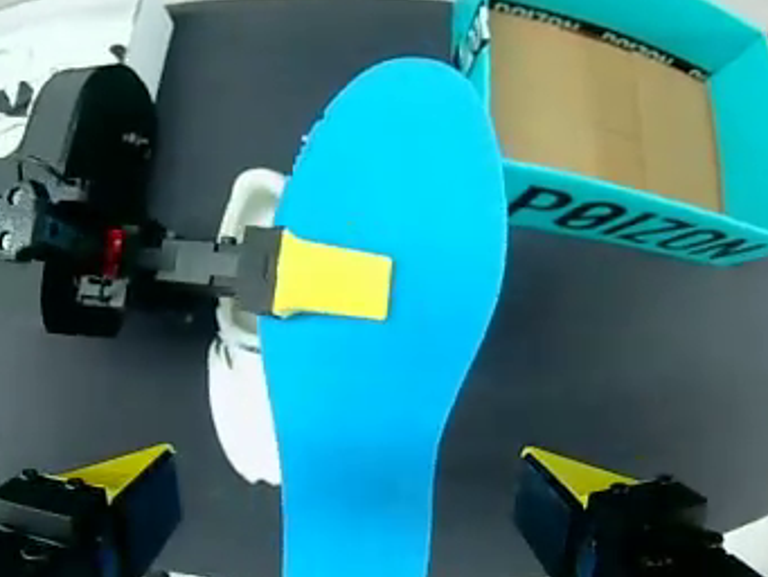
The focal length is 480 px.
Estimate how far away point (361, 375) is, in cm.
16.6
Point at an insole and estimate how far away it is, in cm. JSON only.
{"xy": [395, 179], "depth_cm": 17.3}
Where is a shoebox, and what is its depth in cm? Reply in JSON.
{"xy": [633, 95], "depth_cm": 50.2}
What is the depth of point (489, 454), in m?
0.47
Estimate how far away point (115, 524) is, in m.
0.07
